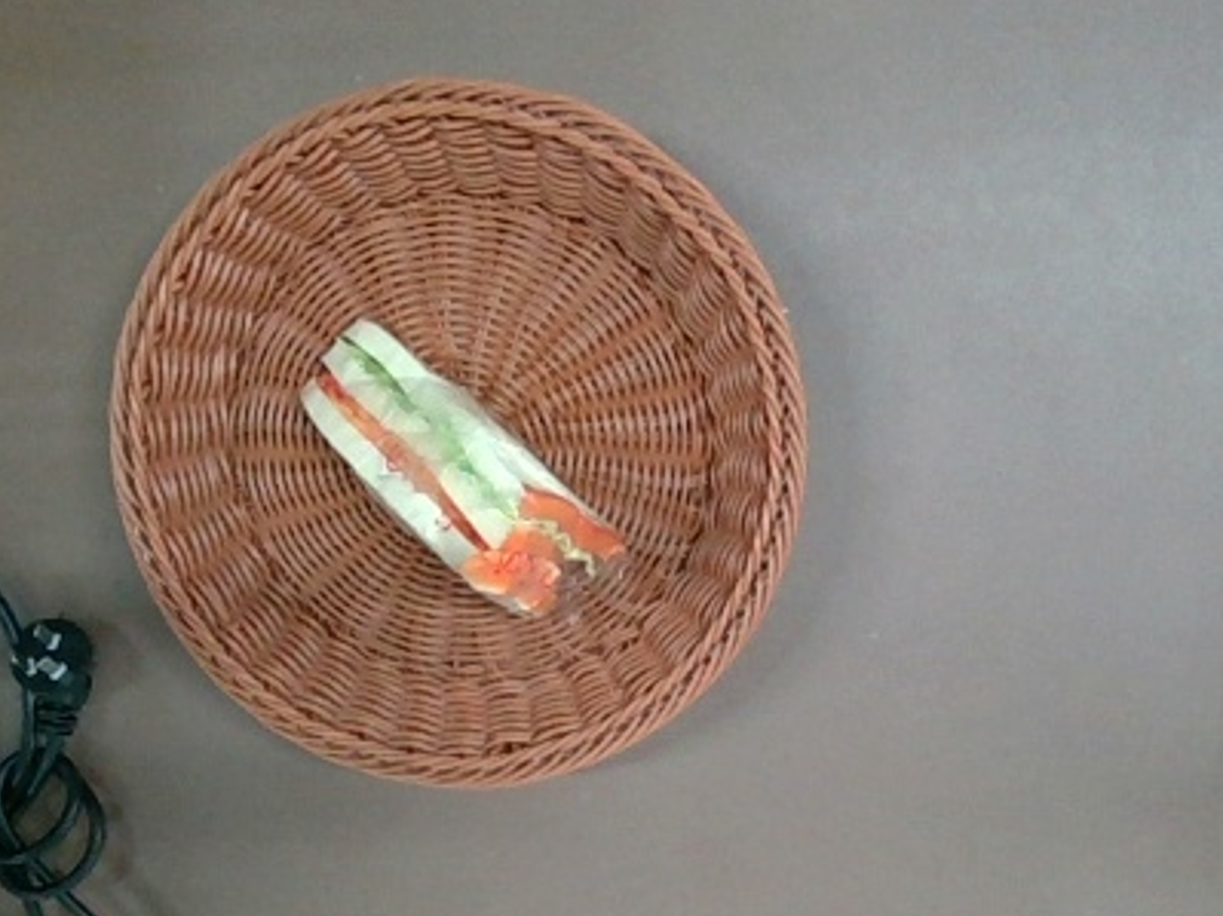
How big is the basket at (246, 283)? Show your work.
Physical size ≈ 29.1 cm
Edges: (459, 84), (459, 785)
Size in pixels = 785 - 84 = 701 px
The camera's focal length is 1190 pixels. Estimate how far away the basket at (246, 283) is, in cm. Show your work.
Distance = focal length × physical size / size in pixels = 1190 × 29.1 / 701 = 49.4 cm
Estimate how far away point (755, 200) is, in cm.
52.4
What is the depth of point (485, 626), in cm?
55.5
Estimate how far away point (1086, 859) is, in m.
0.586
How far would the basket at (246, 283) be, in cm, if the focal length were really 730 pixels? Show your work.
Distance = focal length × physical size / size in pixels = 730 × 29.1 / 701 = 30.3 cm
